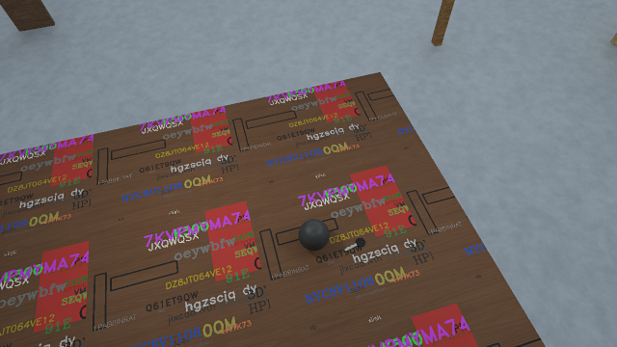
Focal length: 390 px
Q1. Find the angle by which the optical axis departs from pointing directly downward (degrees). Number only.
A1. 35

